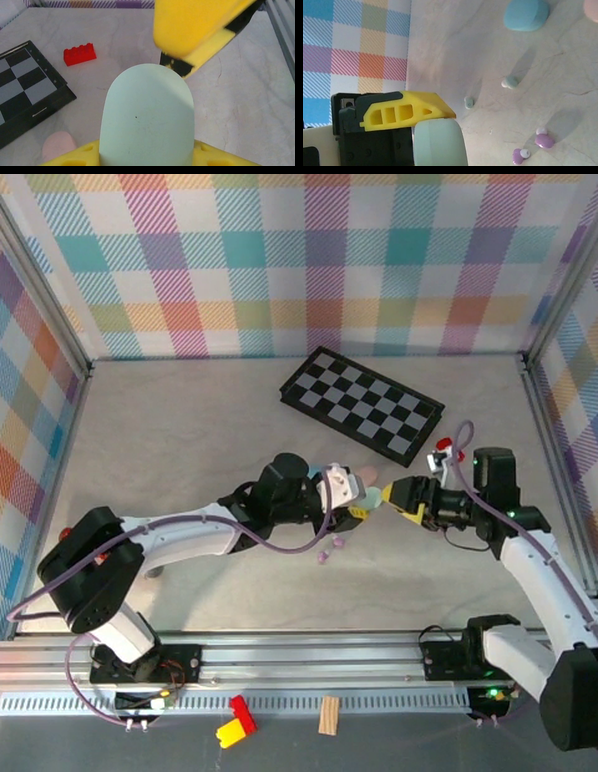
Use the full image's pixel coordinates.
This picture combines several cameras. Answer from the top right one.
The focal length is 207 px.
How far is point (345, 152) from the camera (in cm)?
15.9
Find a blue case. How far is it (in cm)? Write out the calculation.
Pixel: (526, 12)
Endpoints: (505, 12), (548, 12)
Span in the image = 548 - 505 = 43 px
True span ≈ 5.7 cm
Depth = focal length * true span / span in the image = 207 * 5.7 / 43 = 27.4 cm
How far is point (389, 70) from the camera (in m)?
0.803
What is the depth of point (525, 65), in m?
0.282
